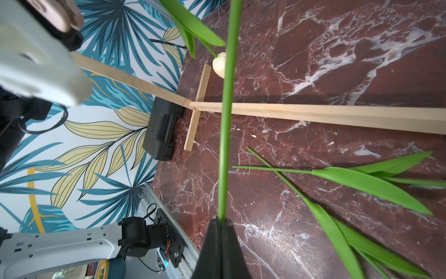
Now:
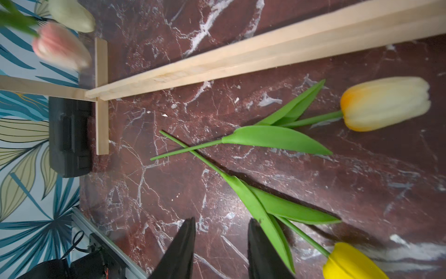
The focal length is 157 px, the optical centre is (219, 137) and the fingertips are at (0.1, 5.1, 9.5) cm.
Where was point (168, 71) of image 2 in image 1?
[277, 109]
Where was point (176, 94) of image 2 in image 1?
[269, 122]
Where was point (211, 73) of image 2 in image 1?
[315, 118]
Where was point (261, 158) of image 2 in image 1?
[348, 197]
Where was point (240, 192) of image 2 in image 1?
[321, 219]
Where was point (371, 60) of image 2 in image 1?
out of view
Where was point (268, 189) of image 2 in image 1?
[350, 225]
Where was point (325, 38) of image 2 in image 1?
[441, 124]
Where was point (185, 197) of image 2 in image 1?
[259, 207]
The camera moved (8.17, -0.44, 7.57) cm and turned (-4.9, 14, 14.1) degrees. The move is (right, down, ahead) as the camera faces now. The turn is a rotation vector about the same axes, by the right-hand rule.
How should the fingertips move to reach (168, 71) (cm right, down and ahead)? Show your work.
In image 1: (277, 109)
Lens distortion: small
Corrected for the turn = (277, 109) rotated by (4.9, -14, -14.1) degrees = (228, 88)
Shift in x = 228 − 168 = 60 px
Pixels from centre = 228 − 219 = 9 px
Depth = (focal length × move right − pixels from centre × move ahead) ÷ shift = (157 × 8.17 − 9 × 7.57) ÷ 60 = (1282.69 − 68.13) ÷ 60 = 1214.56 ÷ 60 = 20.2 cm
Right of the camera ≈ -6.5 cm
Down from the camera ≈ -7.9 cm
From the fingertips = (right, down, depth) − fingertips = (-6.5, -7.9, 20.2) − (0.1, 5.1, 9.5) = (-6.6, -13.0, 10.7) cm
Between the fingers? no
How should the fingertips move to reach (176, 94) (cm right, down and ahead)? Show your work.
In image 1: (269, 122)
Lens distortion: small
Corrected for the turn = (269, 122) rotated by (4.9, -14, -14.1) degrees = (223, 102)
Shift in x = 223 − 176 = 47 px
Pixels from centre = 223 − 219 = 4 px
Depth = (focal length × move right − pixels from centre × move ahead) ÷ shift = (157 × 8.17 − 4 × 7.57) ÷ 47 = (1282.69 − 30.28) ÷ 47 = 1252.41 ÷ 47 = 26.6 cm
Right of the camera ≈ -7.2 cm
Down from the camera ≈ -6.8 cm
From the fingertips = (right, down, depth) − fingertips = (-7.2, -6.8, 26.6) − (0.1, 5.1, 9.5) = (-7.3, -11.9, 17.1) cm
Between the fingers? no
